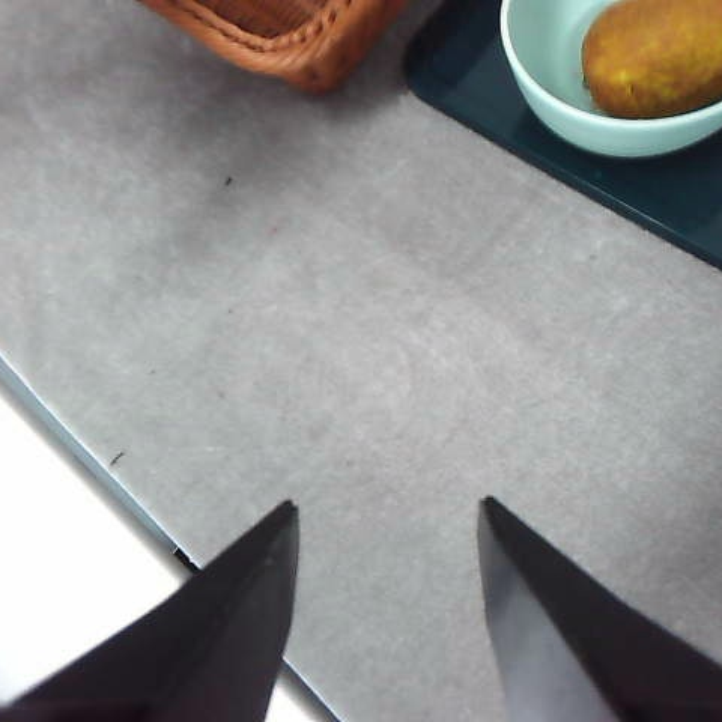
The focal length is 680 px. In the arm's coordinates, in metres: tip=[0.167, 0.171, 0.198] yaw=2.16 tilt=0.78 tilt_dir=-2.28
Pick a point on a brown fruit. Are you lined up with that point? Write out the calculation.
Brown fruit: at (670, 56)
Going straight down, the gripper lands at: (493, 580)
Error right in the image ≈ 0.089 m
Error up in the image ≈ 0.204 m
Image right, in the arm's axes = (cos(yaw), sin(yaw)) = (cos(2.16), sin(2.16)) = (-0.556, 0.831)
Image up, in the arm's axes = (-sin(yaw), cos(yaw)) = (-0.831, -0.556)
Move = error right × image right + error up × image up = 0.089 × (-0.556, 0.831) + 0.204 × (-0.831, -0.556) = (-0.219, -0.039) m
Goal = tip + move = (0.167, 0.171) + (-0.219, -0.039) = (-0.052, 0.132) m
Distance to move = √((-0.219)² + (-0.039)²) = 0.222 m
Lined up (within 0.02 m)? 0.222 ≥ 0.02, so no
